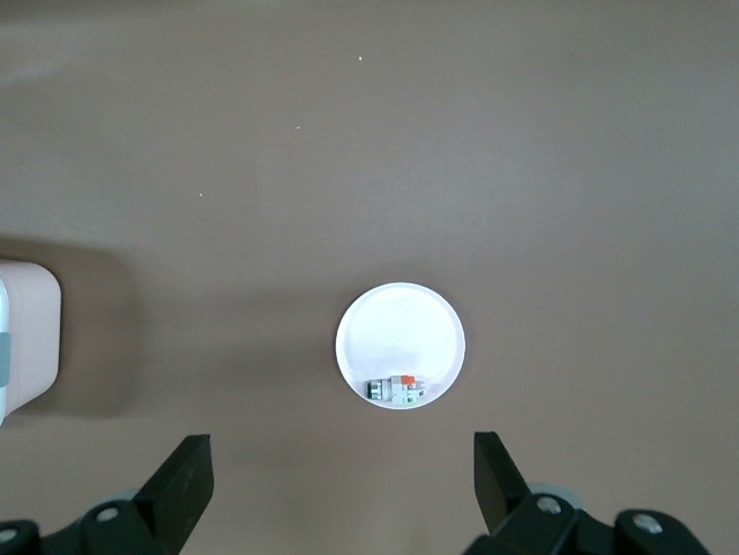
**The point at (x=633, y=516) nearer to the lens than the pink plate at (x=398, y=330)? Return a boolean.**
True

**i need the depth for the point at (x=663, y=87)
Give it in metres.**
0.620 metres.

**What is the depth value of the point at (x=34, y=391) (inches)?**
23.6 inches.

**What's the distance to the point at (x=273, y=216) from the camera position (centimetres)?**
63.8 centimetres.

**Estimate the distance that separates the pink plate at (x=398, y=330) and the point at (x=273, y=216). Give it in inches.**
9.6 inches.

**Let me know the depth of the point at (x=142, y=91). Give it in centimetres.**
62.2 centimetres.

